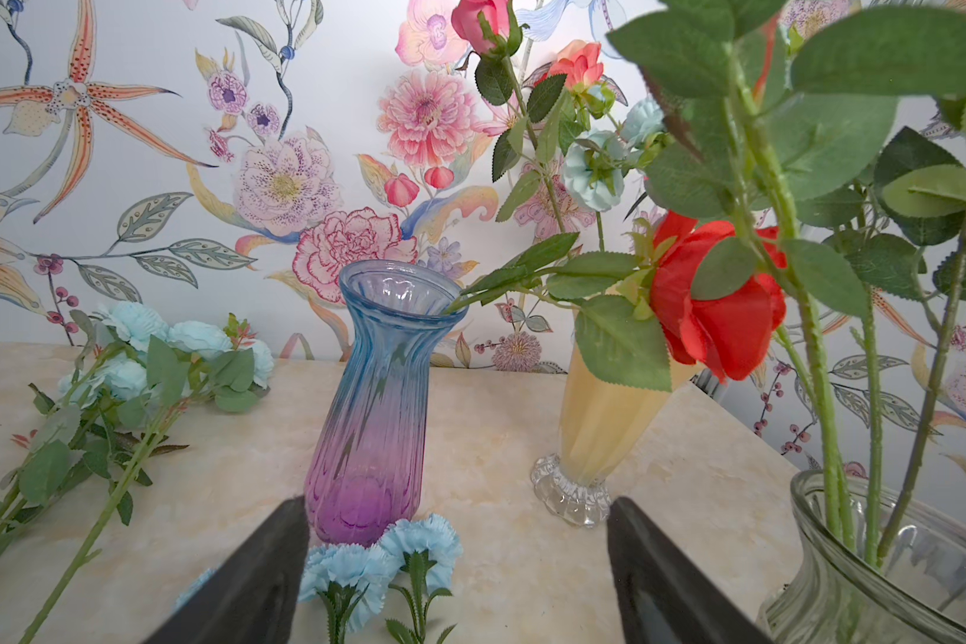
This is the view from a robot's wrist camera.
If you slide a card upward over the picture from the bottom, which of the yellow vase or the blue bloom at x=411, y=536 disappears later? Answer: the yellow vase
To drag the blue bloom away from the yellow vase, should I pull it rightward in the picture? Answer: no
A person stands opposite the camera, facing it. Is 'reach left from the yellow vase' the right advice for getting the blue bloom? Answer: no
